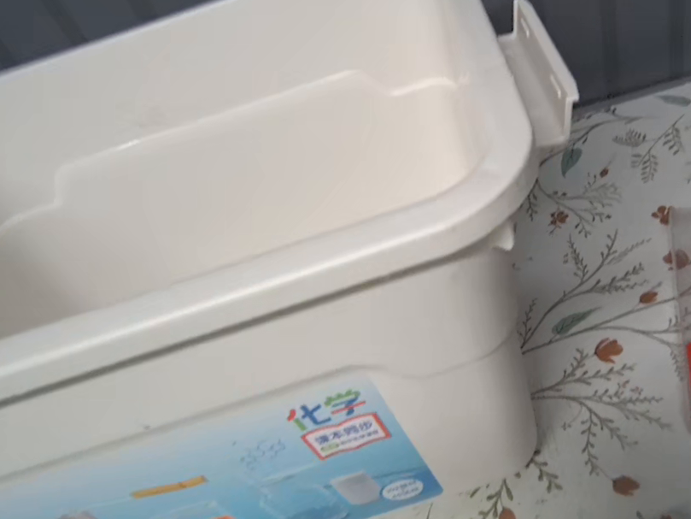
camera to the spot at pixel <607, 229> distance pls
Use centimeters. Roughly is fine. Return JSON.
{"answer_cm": 35}
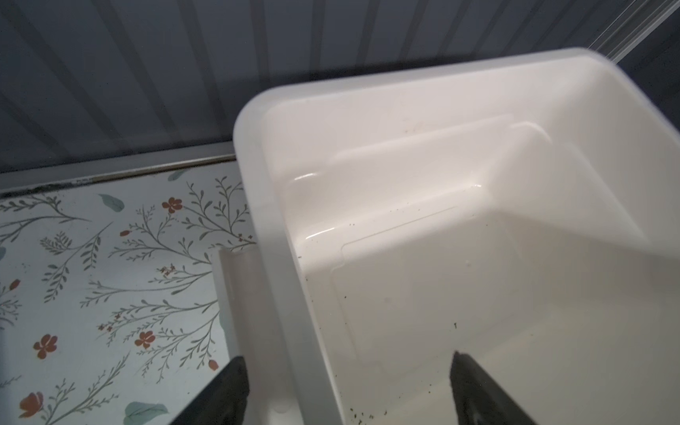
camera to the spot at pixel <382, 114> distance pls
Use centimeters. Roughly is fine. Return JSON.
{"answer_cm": 19}
